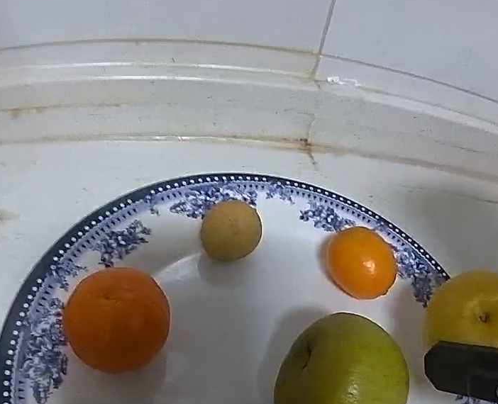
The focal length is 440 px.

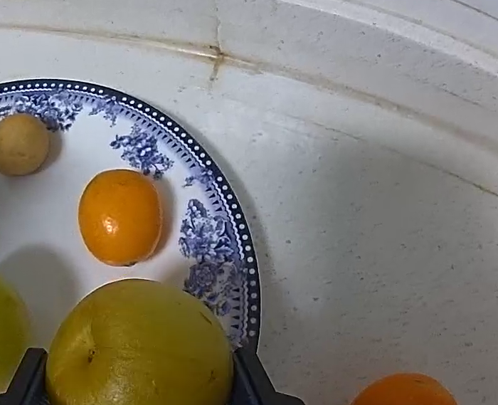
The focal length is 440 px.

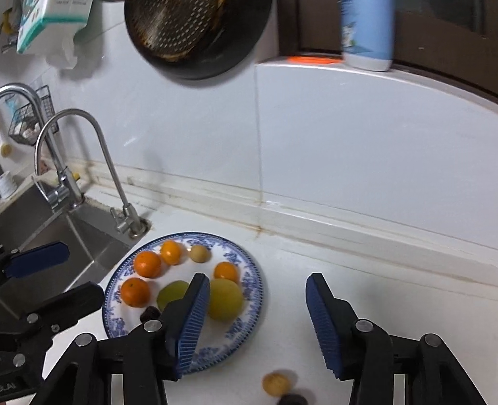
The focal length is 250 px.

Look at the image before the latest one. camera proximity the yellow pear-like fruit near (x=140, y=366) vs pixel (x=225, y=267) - The yellow pear-like fruit near (x=140, y=366)
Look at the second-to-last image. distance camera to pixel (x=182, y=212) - 16.2 cm
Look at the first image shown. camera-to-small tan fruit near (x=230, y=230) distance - 19.3 cm
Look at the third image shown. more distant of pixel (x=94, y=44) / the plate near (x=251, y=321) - Pixel (x=94, y=44)
